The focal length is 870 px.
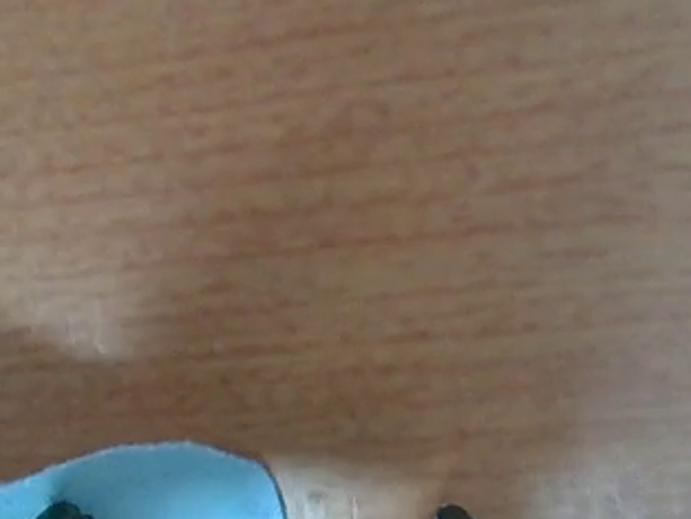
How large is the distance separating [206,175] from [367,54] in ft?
0.065

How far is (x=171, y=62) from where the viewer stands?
0.082 metres

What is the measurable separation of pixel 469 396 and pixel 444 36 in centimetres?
3.7

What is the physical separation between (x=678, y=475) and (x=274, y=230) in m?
0.050

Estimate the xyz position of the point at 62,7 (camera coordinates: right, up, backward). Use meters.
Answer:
(-0.027, 0.024, -0.081)

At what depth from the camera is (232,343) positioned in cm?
9.1

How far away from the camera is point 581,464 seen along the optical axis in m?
0.096

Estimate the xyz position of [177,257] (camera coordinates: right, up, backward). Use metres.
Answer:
(-0.017, 0.000, -0.088)

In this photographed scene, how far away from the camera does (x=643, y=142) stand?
0.279ft

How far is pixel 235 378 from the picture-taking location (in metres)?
0.093

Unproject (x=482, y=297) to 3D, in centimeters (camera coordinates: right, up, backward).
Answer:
(1.4, -0.4, -9.0)

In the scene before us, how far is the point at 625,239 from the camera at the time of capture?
3.46 inches

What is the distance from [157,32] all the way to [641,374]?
60 millimetres

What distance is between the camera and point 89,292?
90 mm

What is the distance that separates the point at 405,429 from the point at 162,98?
0.142 feet

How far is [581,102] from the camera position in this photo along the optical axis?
0.275 ft

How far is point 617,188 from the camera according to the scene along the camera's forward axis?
86 millimetres

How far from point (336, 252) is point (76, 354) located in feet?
0.100
